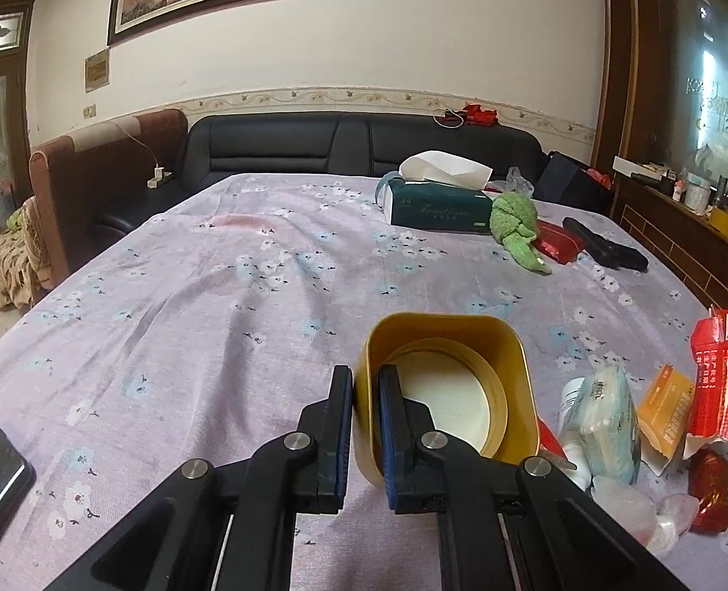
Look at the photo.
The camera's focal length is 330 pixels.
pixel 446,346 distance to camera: 13 cm
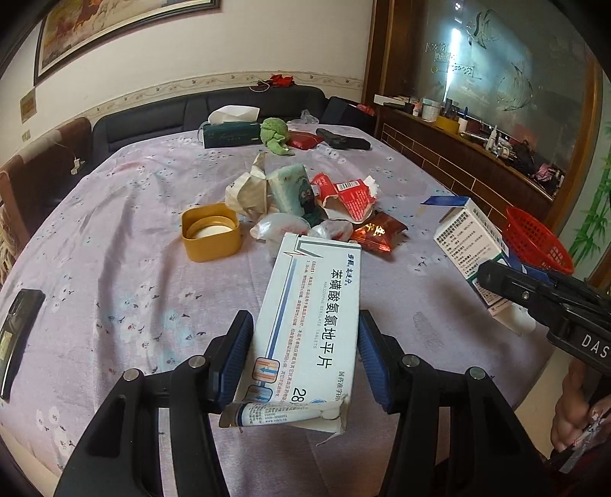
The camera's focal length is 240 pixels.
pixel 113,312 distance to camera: 17 cm
